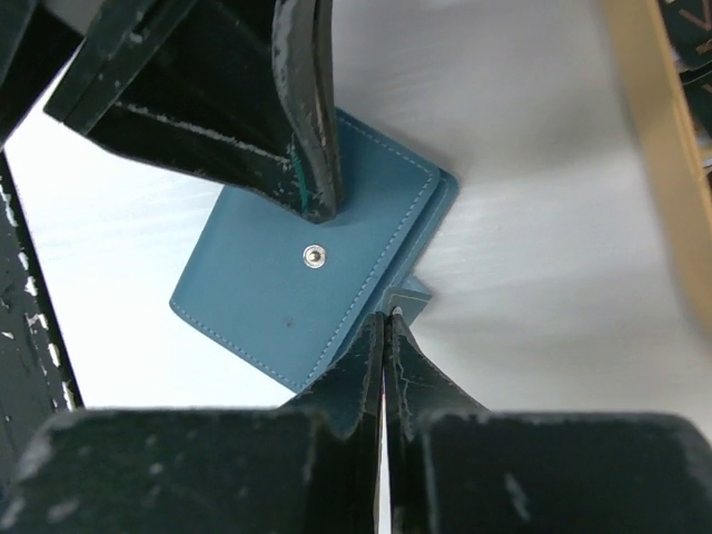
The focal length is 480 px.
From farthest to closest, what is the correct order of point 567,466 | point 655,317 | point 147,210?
1. point 147,210
2. point 655,317
3. point 567,466

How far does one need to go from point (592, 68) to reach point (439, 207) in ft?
0.243

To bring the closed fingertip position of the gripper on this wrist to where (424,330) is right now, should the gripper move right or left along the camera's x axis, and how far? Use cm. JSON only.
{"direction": "right", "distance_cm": 2.0}

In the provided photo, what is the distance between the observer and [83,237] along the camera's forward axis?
225mm

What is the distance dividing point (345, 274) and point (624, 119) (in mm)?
118

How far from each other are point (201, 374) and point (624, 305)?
18.4cm

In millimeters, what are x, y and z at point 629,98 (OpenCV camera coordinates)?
(96, -59, 163)

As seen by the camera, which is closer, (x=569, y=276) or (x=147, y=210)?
(x=569, y=276)

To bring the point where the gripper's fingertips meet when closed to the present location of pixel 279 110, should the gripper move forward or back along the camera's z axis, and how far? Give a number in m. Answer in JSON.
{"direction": "back", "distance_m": 0.023}

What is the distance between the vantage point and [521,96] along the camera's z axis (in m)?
0.175

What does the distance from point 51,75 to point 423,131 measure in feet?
0.392

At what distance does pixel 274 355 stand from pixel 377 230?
0.064 metres

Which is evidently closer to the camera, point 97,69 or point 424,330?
point 97,69

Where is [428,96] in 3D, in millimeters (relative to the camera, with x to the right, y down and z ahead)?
(28, -65, 182)

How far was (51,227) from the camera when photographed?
22.8cm

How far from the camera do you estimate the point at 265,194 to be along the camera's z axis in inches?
6.38

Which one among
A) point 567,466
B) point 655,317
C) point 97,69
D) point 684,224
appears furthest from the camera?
point 655,317

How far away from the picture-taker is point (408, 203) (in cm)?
17.6

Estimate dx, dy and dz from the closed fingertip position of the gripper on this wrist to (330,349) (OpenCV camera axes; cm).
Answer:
(-1.8, 1.5, 3.7)

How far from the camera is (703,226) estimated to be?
0.134 meters

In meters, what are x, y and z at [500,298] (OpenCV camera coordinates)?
(0.058, 0.013, 0.190)

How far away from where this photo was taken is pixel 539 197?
0.591 ft

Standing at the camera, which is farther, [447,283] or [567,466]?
[447,283]

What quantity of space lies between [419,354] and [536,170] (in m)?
0.106

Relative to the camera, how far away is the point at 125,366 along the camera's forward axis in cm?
23.3

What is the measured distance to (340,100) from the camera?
0.190m

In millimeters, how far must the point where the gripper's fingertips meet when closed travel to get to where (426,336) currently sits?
55
